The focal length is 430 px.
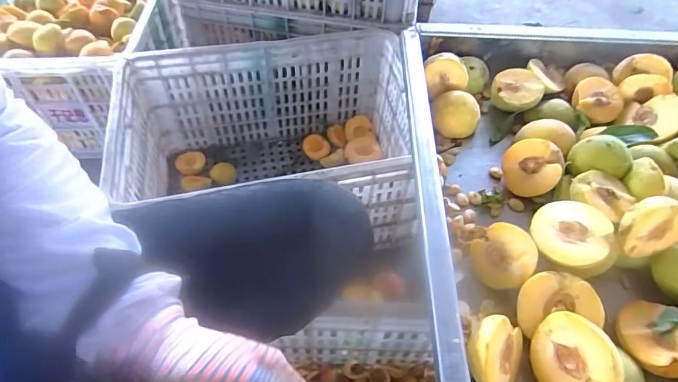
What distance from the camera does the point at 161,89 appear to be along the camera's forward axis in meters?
0.87

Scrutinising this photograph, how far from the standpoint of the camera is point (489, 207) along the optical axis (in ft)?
1.51

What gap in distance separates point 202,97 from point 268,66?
157 millimetres

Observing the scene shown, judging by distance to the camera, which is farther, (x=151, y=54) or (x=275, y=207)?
(x=151, y=54)

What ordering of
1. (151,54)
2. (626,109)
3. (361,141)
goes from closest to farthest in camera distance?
(626,109) < (151,54) < (361,141)

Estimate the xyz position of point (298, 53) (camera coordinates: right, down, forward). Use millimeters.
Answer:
(-80, -273, 863)

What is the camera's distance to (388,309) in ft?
1.75

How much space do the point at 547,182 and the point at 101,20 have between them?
929 mm

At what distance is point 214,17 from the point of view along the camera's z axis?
0.96m

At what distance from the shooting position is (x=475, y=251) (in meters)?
0.42

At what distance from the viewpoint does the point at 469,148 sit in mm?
518

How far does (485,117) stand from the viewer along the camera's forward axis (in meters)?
0.56

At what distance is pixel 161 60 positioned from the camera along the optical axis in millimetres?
816

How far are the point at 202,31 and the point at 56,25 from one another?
0.947ft

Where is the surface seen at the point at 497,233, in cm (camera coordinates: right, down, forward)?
(14.5, 3.8, 39.6)

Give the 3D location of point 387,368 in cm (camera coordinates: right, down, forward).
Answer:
(7.4, 27.0, 65.9)

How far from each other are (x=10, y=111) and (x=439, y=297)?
33.1 cm

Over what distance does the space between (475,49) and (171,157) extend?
0.73m

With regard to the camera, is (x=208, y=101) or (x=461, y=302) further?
(x=208, y=101)

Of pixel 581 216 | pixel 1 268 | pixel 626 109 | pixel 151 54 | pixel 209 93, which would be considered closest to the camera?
pixel 1 268

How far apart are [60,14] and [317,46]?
576 millimetres

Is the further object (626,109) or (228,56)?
(228,56)

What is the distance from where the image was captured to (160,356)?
0.25m
